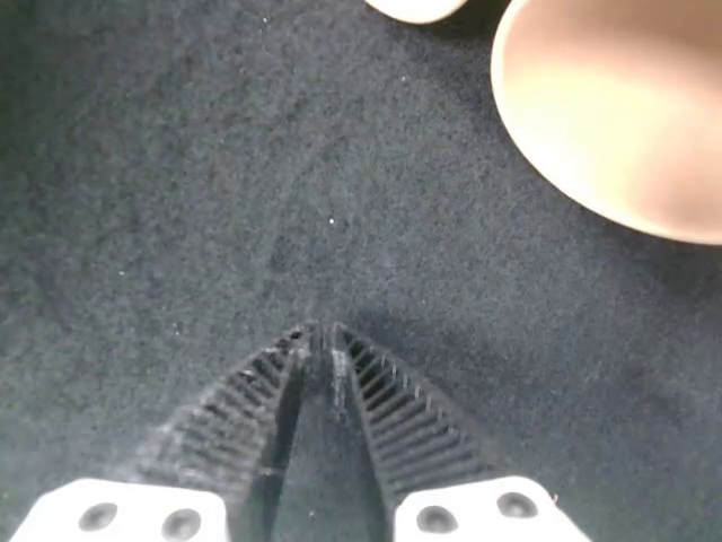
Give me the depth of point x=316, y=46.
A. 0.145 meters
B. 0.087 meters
A
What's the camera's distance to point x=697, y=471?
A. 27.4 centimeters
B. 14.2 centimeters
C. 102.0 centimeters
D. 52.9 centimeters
B
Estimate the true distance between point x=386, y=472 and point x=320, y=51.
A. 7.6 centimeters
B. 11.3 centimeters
B
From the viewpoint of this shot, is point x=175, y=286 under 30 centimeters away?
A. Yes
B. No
A
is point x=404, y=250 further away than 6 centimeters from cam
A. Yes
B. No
A
